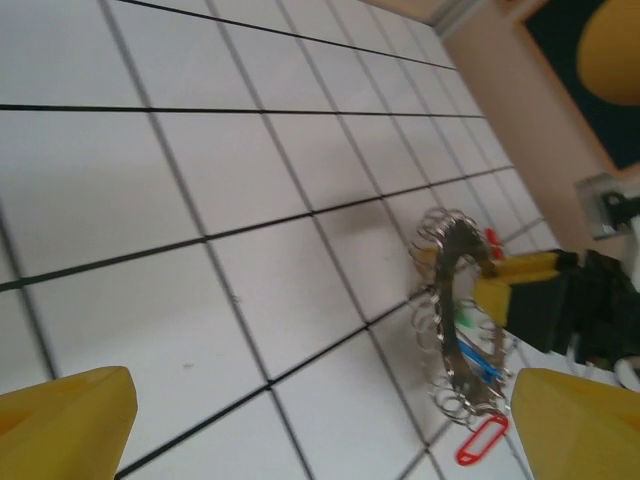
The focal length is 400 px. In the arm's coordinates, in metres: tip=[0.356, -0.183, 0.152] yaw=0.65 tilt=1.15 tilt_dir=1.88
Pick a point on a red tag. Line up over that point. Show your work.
Red tag: at (474, 449)
Going straight down, the gripper lands at: (146, 441)
Offset right in the image ≈ 0.261 m
Offset up in the image ≈ 0.011 m (measured in the arm's xy plane; from this camera angle, the point appears below the landing spot)
Image right, in the arm's axes = (cos(yaw), sin(yaw)) = (cos(0.65), sin(0.65)) = (0.796, 0.605)
Image up, in the arm's axes = (-sin(yaw), cos(yaw)) = (-0.605, 0.796)
Move = offset right × image right + offset up × image up = 0.261 × (0.796, 0.605) + 0.011 × (-0.605, 0.796) = (0.201, 0.167) m
New position = tip + move = (0.356, -0.183) + (0.201, 0.167) = (0.557, -0.016) m
Distance to move = √(0.201² + 0.167²) = 0.261 m
Lined up already (within 0.02 m)? 0.261 ≥ 0.02, so no
